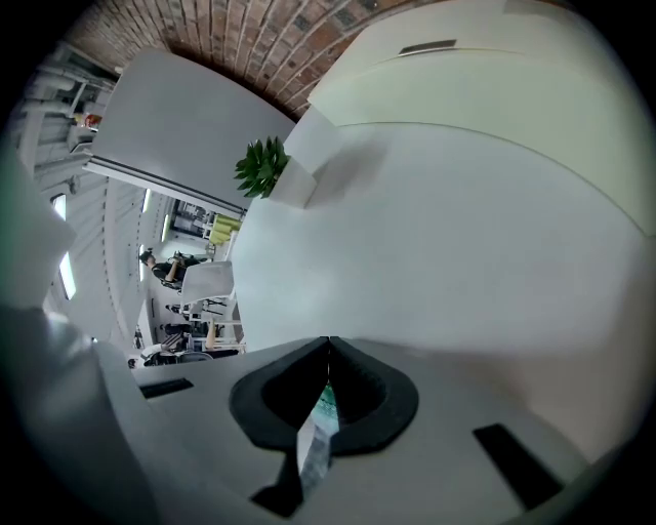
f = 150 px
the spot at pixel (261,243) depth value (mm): 251
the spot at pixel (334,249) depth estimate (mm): 132
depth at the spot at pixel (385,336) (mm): 88
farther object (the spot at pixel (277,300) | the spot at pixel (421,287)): spot at pixel (277,300)
